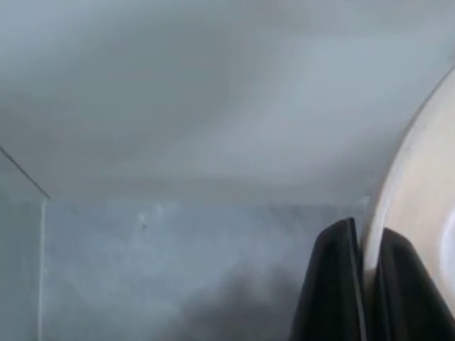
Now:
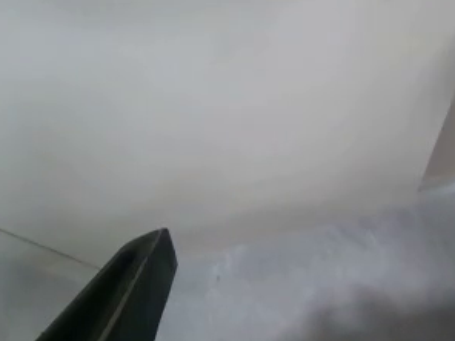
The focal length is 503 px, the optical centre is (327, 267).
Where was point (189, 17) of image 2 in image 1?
[298, 32]
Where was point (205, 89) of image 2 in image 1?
[264, 80]
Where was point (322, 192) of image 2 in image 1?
[285, 178]
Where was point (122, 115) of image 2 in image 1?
[183, 78]
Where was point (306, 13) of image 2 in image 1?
[378, 56]
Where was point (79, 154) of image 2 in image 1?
[120, 94]
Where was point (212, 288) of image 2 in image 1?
[137, 234]
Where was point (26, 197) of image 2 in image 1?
[37, 114]
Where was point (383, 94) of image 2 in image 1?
[386, 123]
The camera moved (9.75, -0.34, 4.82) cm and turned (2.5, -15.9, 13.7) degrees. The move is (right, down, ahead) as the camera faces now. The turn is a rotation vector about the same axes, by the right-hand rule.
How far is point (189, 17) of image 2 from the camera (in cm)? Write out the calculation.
In image 1: (298, 32)
Lens distortion: small
With the camera's turn undone = (298, 32) rotated by (-2.5, 15.9, -13.7) degrees = (385, 53)
Disparity in x = 385 − 189 = 196 px
Pixels from centre = 385 − 327 = 58 px
Depth = (focal length × move right − pixels from centre × move ahead) / disparity = (503 × 9.75 − 58 × 4.82) / 196 = (4904.25 − 279.56) / 196 = 4624.69 / 196 = 23.6 cm
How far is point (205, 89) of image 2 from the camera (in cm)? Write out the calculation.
In image 1: (264, 80)
Lens distortion: small
With the camera's turn undone = (264, 80) rotated by (-2.5, 15.9, -13.7) degrees = (364, 109)
Disparity in x = 364 − 205 = 159 px
Pixels from centre = 364 − 327 = 37 px
Depth = (focal length × move right − pixels from centre × move ahead) / disparity = (503 × 9.75 − 37 × 4.82) / 159 = (4904.25 − 178.34) / 159 = 4725.91 / 159 = 29.7 cm
